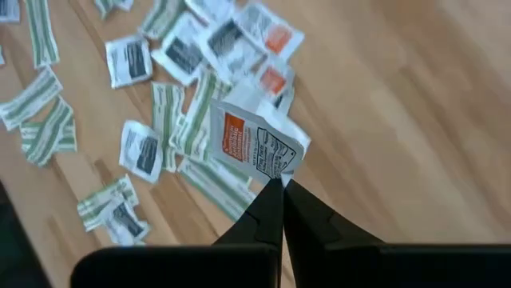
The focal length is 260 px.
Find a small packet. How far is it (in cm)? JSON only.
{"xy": [128, 56], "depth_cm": 26.1}
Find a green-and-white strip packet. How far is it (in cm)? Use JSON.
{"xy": [43, 89], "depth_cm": 29.7}
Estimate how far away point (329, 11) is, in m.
0.208
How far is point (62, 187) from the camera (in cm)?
29.4
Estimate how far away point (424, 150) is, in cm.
19.1
